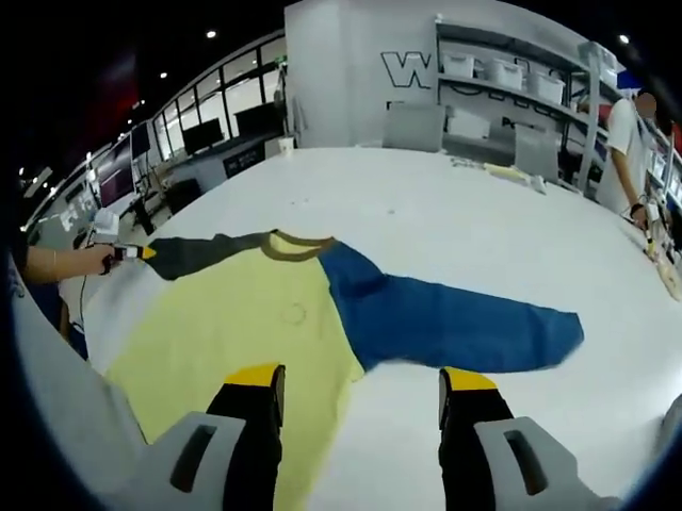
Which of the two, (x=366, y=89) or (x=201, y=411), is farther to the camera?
(x=366, y=89)

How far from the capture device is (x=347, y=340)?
0.849 ft

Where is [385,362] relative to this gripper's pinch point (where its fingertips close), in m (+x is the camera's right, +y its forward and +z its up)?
(0.025, 0.106, -0.052)

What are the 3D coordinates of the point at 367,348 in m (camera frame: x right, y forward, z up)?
(0.016, 0.248, -0.095)

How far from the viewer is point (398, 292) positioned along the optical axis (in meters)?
0.311

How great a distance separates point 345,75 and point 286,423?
292.3 centimetres

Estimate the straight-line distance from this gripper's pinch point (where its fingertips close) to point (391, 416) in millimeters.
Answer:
108

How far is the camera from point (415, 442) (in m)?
0.156

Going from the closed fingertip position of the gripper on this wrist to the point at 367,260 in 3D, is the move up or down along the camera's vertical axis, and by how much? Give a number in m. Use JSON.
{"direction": "up", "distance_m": 0.065}

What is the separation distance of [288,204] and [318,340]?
1.602 feet

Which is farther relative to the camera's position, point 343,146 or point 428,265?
point 343,146

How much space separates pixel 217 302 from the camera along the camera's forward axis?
316mm

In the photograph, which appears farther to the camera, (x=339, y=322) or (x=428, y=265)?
(x=428, y=265)

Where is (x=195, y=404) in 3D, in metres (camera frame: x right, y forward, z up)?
(-0.186, 0.180, -0.163)

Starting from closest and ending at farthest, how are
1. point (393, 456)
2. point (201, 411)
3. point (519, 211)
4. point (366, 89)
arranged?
point (393, 456), point (201, 411), point (519, 211), point (366, 89)

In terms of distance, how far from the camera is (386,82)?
1.924m

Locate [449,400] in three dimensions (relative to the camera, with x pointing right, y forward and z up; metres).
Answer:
(0.038, 0.072, -0.053)

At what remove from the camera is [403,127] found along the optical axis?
61.16 inches

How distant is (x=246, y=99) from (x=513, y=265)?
4.181 meters

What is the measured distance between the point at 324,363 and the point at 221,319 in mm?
176

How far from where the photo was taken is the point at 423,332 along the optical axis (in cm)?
25.7

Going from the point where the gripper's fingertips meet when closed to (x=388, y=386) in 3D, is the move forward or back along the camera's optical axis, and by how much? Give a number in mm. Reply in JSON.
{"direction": "forward", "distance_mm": 81}

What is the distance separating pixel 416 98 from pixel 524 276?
2.522 metres

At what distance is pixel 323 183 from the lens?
2.565 ft

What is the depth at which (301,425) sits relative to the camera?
17.5 cm

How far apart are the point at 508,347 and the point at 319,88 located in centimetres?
287.9

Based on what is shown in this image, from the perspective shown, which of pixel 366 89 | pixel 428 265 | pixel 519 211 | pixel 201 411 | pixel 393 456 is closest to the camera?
pixel 393 456
